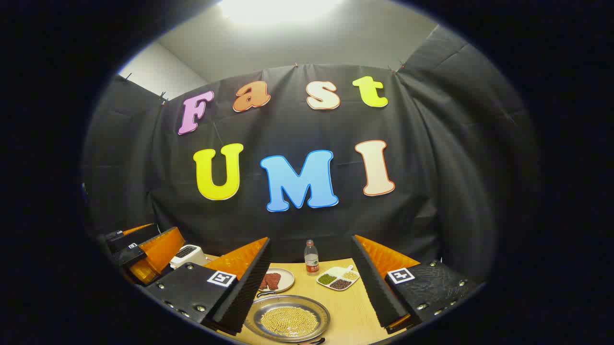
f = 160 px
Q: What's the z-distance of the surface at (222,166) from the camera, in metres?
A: 0.728 m
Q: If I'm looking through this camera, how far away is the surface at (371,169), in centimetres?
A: 73.6 cm
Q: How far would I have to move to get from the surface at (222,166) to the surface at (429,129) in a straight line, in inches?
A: 48.6 in
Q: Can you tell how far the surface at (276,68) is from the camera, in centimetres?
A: 80.4 cm
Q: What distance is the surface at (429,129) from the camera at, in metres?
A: 0.687 m
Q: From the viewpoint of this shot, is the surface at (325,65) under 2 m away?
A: Yes
